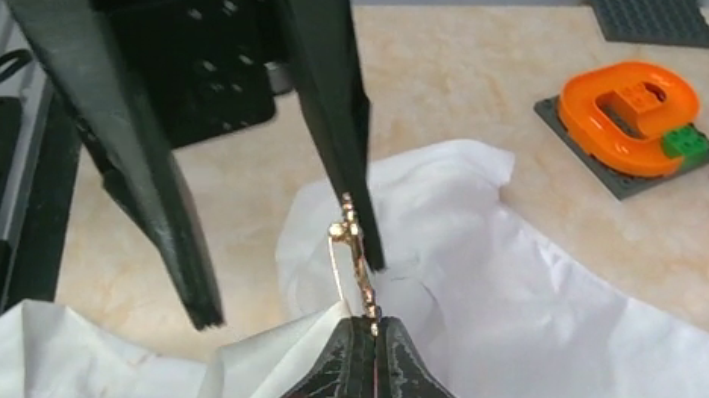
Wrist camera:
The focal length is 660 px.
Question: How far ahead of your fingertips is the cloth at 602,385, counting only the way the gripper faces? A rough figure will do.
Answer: 5 inches along the approach axis.

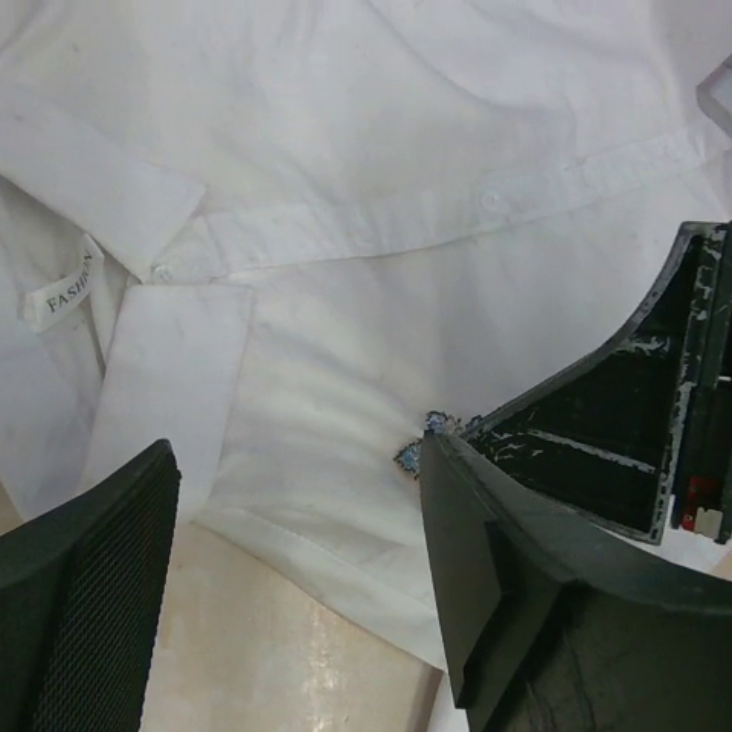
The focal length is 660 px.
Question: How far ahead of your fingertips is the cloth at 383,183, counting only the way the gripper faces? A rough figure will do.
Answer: 8 inches along the approach axis.

